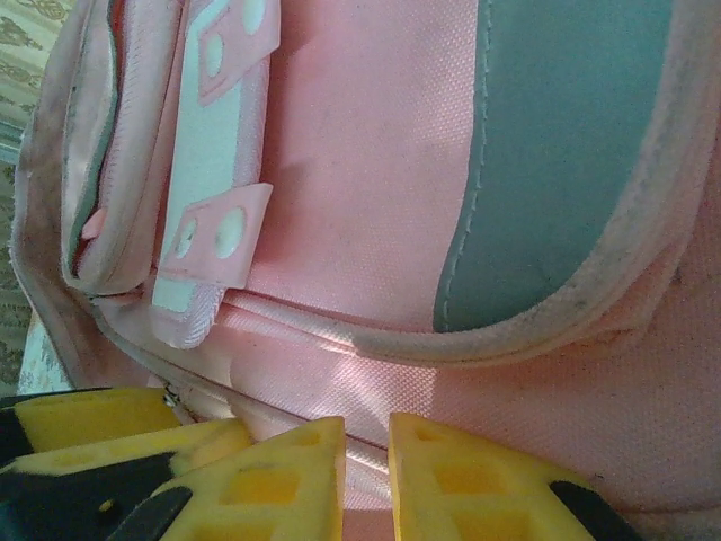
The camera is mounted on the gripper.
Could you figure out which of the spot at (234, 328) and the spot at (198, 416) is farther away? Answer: spot at (198, 416)
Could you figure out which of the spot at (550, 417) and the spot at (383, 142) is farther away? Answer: spot at (383, 142)
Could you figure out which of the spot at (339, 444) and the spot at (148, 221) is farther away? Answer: spot at (148, 221)
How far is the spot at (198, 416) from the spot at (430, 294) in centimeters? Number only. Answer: 11.6
